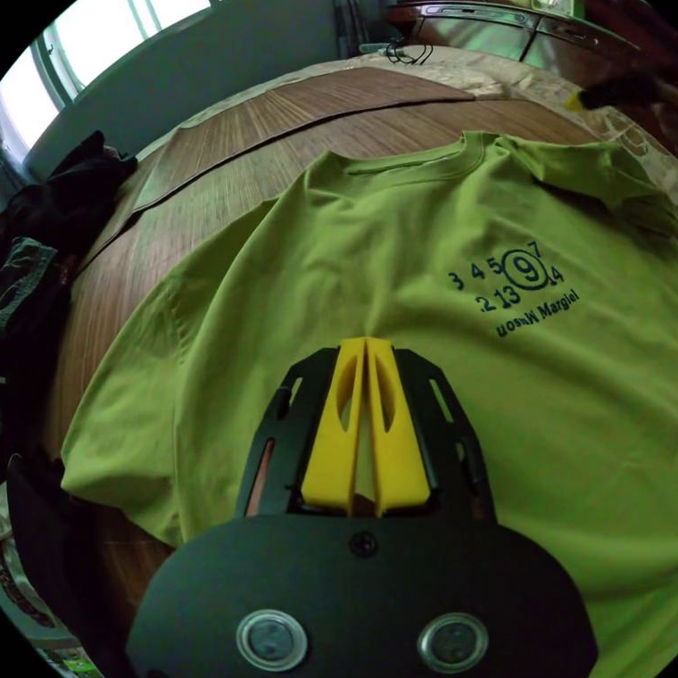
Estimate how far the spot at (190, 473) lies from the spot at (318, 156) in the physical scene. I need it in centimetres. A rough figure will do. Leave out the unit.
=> 42
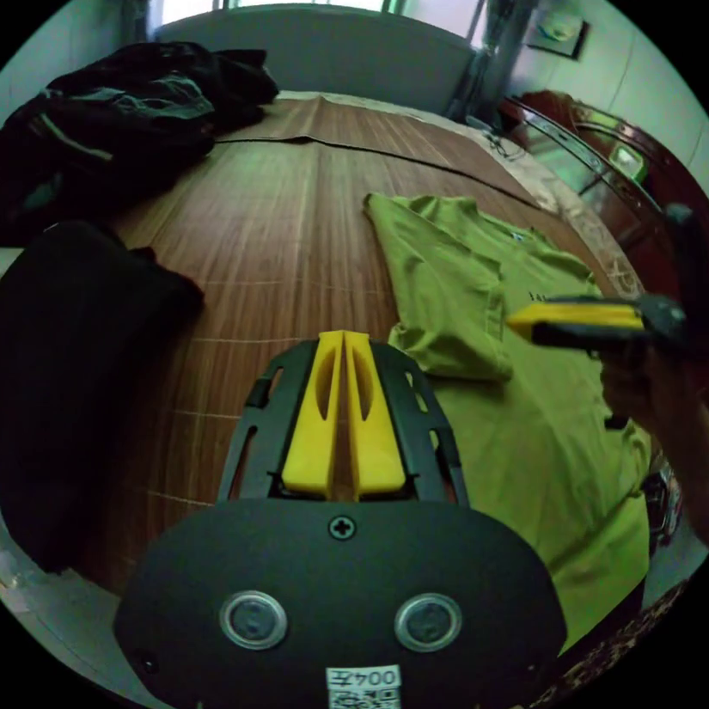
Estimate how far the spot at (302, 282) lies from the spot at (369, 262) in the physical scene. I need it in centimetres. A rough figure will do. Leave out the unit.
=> 11
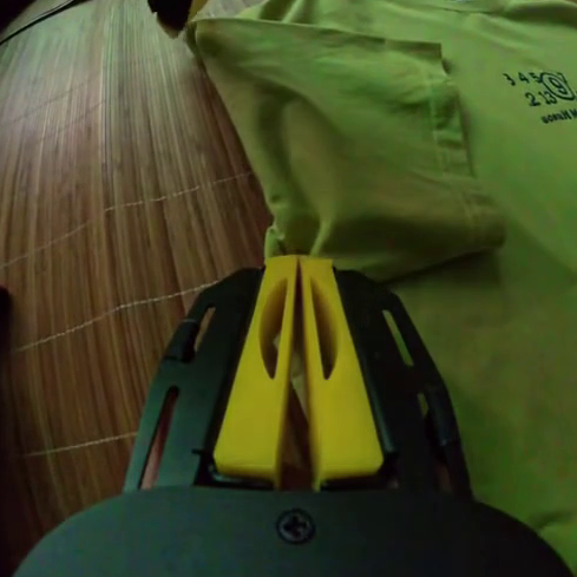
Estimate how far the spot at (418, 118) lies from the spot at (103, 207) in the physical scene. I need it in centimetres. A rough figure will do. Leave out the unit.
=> 29
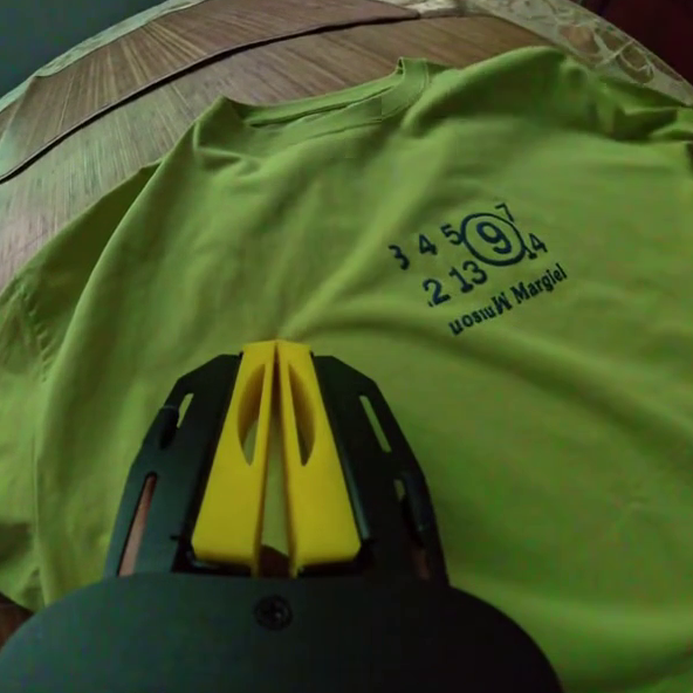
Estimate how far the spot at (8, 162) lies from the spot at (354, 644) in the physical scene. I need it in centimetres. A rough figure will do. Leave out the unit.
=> 70
